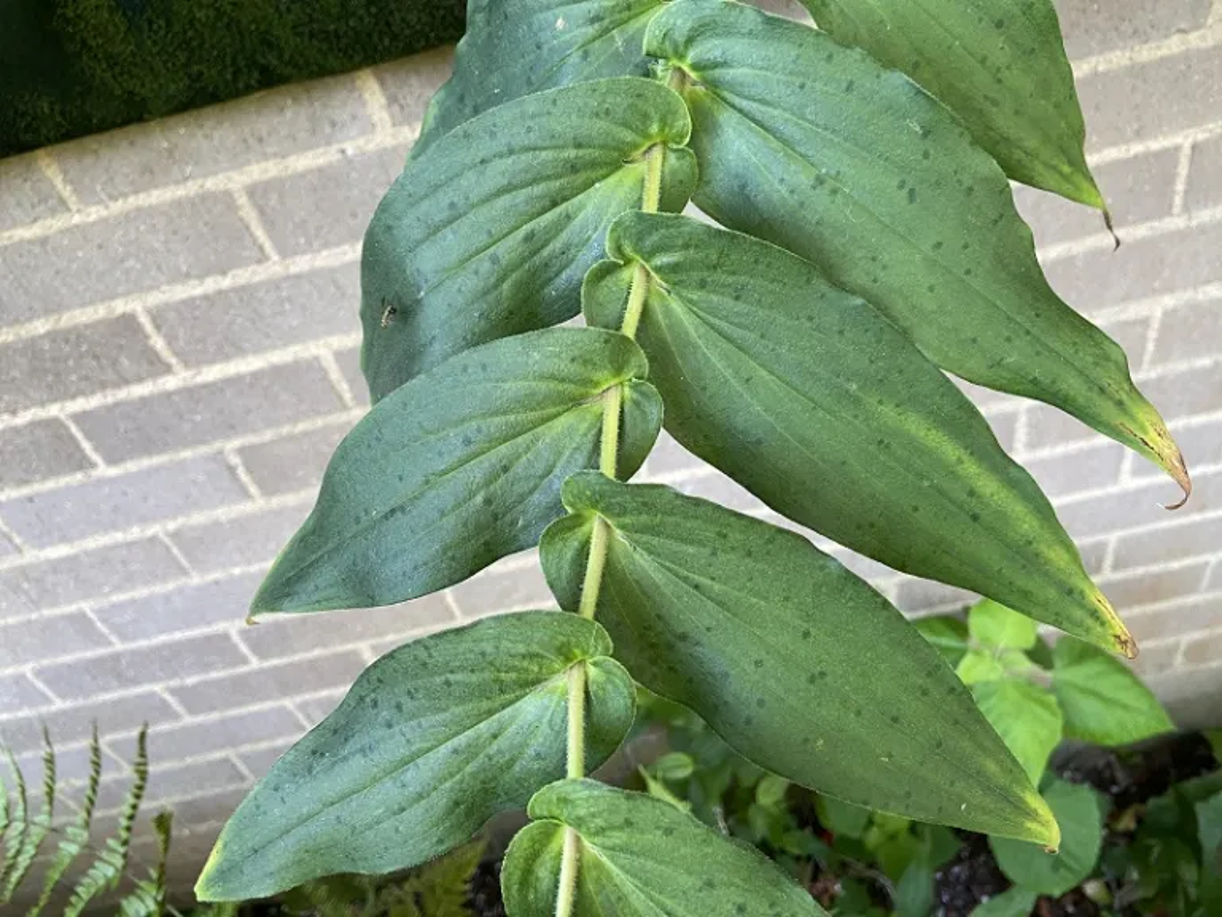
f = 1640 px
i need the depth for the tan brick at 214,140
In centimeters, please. 93.9 centimeters
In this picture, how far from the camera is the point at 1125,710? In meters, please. 1.278 meters
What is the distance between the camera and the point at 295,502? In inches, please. 46.5 inches
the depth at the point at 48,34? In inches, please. 31.3 inches
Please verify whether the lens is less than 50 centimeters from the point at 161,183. no
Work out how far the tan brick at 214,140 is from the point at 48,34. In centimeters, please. 15.2 centimeters
